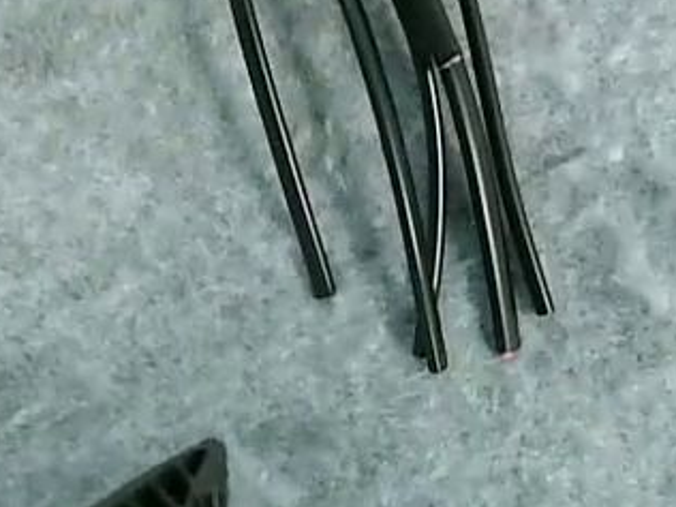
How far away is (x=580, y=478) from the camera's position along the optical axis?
0.610ft

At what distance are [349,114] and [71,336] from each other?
0.237 feet

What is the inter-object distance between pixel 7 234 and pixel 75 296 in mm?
20

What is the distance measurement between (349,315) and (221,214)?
0.108 feet

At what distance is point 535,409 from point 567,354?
12mm

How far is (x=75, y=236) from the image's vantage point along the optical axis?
0.645 feet

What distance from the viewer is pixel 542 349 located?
0.19m

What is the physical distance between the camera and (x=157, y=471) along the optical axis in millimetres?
118

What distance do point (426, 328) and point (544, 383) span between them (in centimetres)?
2.5

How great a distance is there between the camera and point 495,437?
188mm

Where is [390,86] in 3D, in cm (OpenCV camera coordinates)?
(1.0, -3.3, 19.6)

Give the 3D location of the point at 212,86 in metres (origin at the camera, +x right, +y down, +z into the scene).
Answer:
(-0.026, -0.034, 0.198)

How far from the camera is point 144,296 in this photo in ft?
0.64

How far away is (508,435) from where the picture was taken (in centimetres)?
18.8

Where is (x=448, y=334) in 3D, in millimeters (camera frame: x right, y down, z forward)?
(22, 16, 190)

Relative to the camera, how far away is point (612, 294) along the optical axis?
0.19m

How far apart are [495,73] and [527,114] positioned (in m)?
0.01

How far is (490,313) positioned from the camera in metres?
0.19
